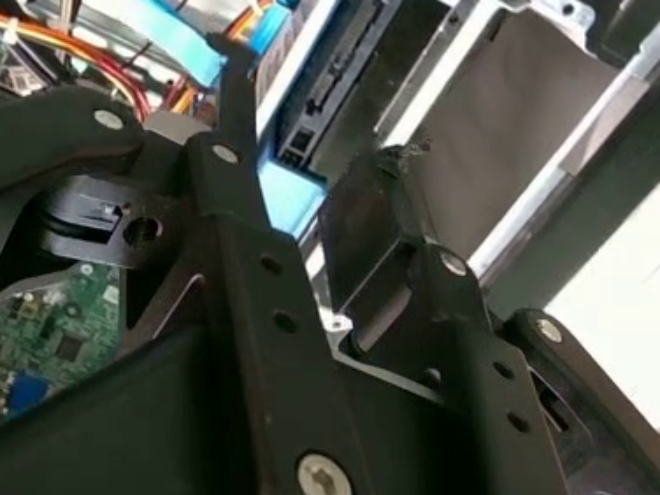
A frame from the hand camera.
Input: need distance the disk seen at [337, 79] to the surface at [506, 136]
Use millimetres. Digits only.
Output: 106
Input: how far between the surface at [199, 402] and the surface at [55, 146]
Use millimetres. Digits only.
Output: 43
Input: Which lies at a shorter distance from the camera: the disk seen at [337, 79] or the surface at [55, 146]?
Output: surface at [55, 146]
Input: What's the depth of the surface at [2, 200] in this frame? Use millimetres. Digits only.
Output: 82
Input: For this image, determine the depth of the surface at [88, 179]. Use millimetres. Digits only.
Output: 97
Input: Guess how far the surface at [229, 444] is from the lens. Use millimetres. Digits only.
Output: 70
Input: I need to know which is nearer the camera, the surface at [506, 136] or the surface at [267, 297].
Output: surface at [267, 297]
